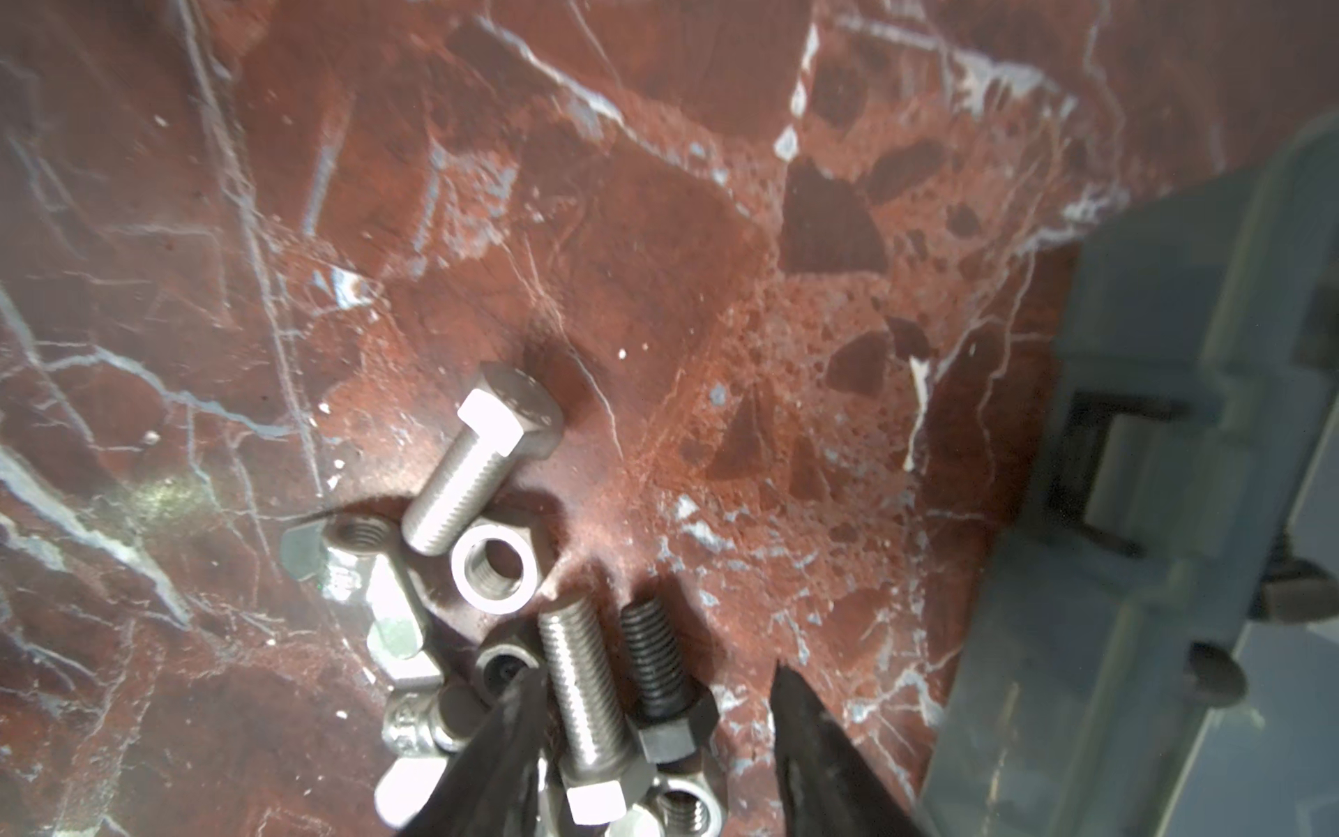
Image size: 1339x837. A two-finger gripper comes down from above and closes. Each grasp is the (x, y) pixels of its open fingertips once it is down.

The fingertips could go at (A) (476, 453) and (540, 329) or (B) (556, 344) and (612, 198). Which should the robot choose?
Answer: A

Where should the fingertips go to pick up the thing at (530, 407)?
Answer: [[487, 459], [569, 356]]

